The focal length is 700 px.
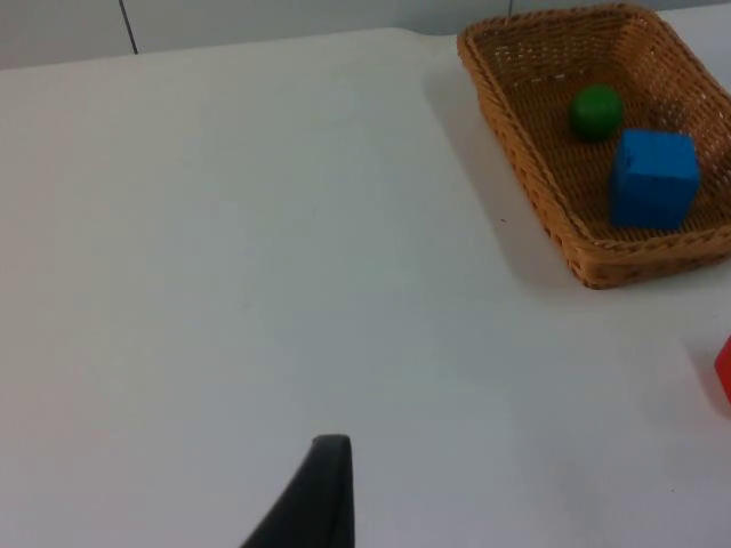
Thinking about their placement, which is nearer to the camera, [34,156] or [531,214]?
[531,214]

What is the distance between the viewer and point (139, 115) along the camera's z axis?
657 millimetres

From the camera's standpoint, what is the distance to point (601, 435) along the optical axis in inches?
17.15

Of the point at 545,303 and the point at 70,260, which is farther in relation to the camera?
the point at 70,260

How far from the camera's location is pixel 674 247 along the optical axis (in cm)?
44.8

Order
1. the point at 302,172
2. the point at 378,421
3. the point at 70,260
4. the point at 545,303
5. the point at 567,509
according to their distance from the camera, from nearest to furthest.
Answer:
the point at 567,509 < the point at 378,421 < the point at 545,303 < the point at 70,260 < the point at 302,172

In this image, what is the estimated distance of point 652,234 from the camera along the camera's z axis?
1.720ft

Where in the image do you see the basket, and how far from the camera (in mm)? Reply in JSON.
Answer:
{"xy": [537, 171], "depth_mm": 501}

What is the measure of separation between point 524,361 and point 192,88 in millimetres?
425

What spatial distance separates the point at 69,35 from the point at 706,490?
0.681 metres

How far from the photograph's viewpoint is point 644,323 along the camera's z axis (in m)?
0.491

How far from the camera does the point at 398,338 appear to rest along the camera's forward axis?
19.13 inches

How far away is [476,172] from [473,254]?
95mm

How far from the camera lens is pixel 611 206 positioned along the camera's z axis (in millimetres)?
529

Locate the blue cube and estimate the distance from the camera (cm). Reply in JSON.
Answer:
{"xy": [651, 176], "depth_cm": 48.9}

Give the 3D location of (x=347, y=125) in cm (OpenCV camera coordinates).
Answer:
(-2.0, -14.9, 64.4)

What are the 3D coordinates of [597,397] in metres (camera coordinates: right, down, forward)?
(0.147, 0.072, 0.453)

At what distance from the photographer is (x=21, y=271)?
0.531m

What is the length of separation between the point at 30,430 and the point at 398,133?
383mm
